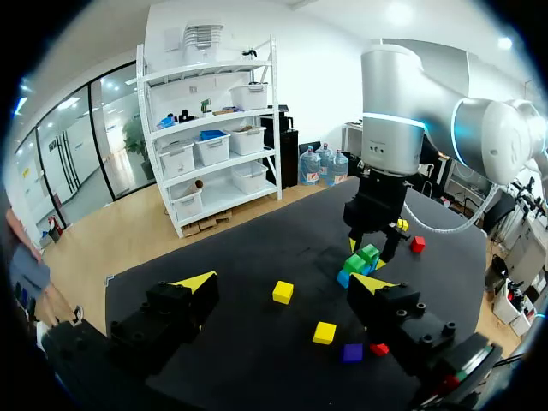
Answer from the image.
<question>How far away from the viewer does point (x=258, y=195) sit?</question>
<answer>about 1.830m</answer>
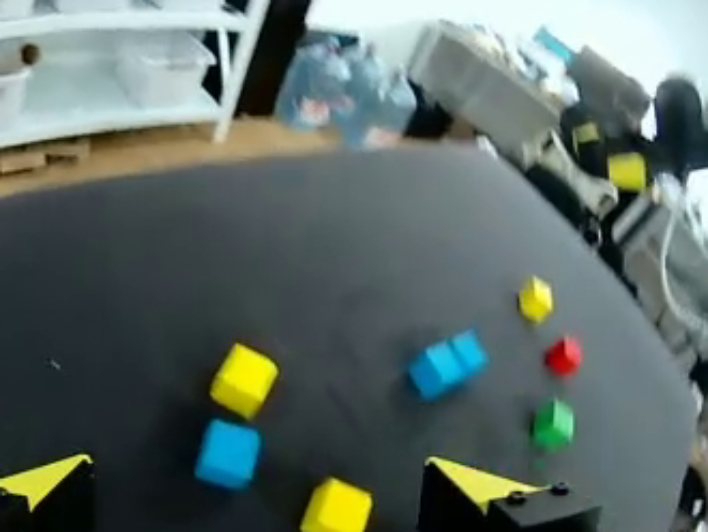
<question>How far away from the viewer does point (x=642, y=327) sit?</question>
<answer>about 0.708m</answer>
